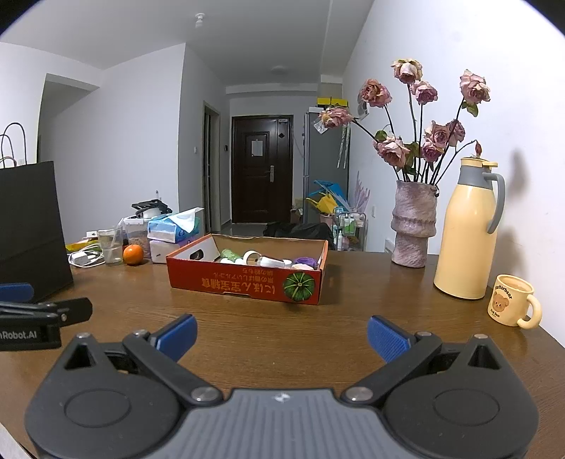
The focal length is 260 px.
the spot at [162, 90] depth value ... 2.42 m
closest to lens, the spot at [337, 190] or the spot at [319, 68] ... the spot at [337, 190]
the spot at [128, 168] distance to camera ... 2.69 m
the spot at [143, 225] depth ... 0.70 m
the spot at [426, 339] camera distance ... 0.08 m
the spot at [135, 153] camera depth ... 2.63 m
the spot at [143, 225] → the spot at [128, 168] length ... 2.66 m
